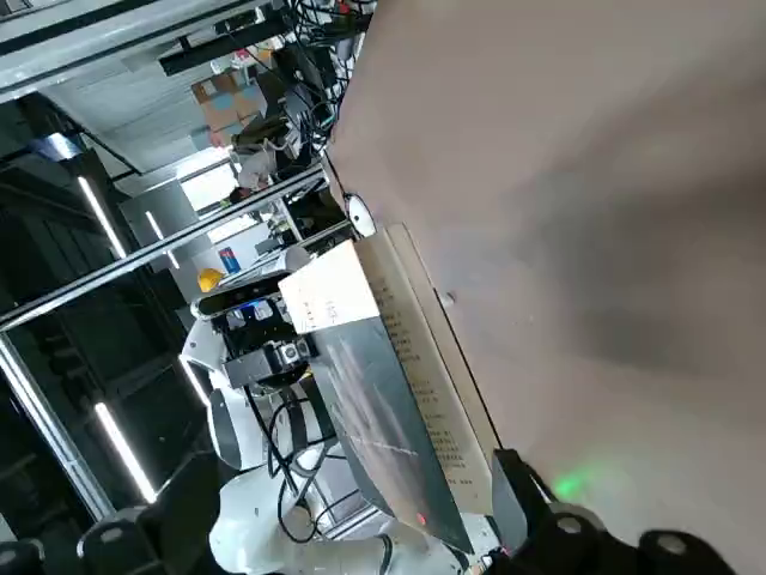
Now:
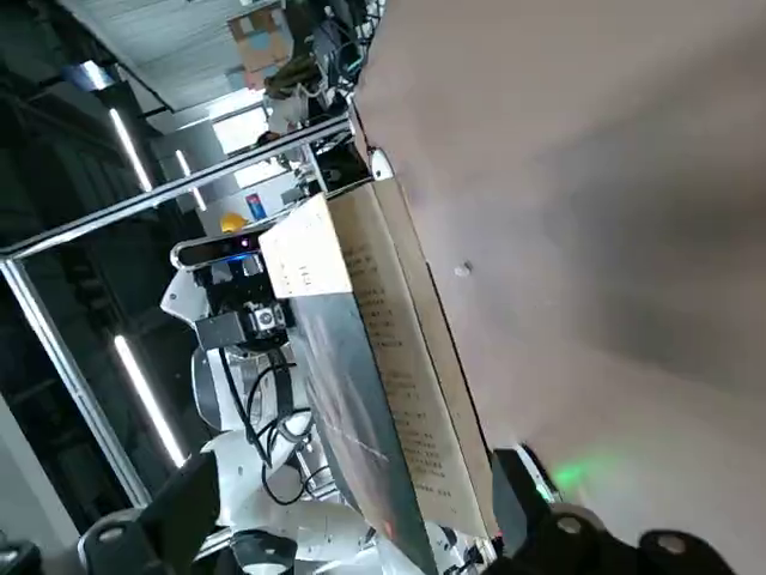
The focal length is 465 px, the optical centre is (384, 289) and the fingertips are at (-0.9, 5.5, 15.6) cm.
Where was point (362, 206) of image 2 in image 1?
[379, 246]
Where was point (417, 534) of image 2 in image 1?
[449, 516]
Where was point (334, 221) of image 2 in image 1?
[360, 259]
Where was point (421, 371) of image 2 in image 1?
[438, 379]
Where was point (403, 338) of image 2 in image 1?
[420, 352]
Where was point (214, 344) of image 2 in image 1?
[242, 382]
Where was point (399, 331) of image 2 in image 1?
[416, 347]
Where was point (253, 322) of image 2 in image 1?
[278, 357]
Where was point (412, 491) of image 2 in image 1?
[443, 478]
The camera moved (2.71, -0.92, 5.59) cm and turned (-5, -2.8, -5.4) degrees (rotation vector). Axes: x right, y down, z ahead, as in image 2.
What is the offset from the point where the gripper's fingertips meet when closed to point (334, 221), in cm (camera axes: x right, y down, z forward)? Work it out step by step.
Same point in image 1: (360, 259)
Lens distortion: small
Without the rotation = (360, 259) rotated by (5, 2.8, 5.4) degrees = (387, 217)
Disparity in x = 387 − 334 = 53 px
Pixels from centre = 387 − 384 = 3 px
Depth = (focal length × move right − pixels from centre × move ahead) ÷ disparity = (465 × 2.71 − 3 × 5.59) ÷ 53 = (1260.15 − 16.77) ÷ 53 = 1243.38 ÷ 53 = 23.5 cm
Right of the camera = (x − centre x) × depth ÷ focal length = (334 − 384) × 23.5 ÷ 465 = -2.5 cm
Down from the camera = (y − centre y) × depth ÷ focal length = (221 − 289) × 23.5 ÷ 465 = -3.4 cm
Offset = (right, down, depth) − fingertips = (-2.5, -3.4, 23.5) − (-0.9, 5.5, 15.6) = (-1.6, -8.9, 7.9) cm
Between the fingers? no
